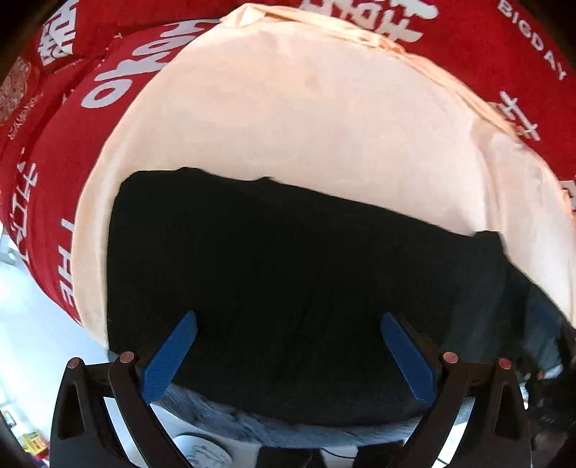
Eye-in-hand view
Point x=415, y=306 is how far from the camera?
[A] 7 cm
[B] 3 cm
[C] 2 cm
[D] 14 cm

D

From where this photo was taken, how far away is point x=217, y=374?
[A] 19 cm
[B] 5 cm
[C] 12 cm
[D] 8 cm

C

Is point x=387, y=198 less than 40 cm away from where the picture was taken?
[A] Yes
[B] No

A

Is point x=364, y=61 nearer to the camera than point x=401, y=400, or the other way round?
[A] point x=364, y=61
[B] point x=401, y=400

B

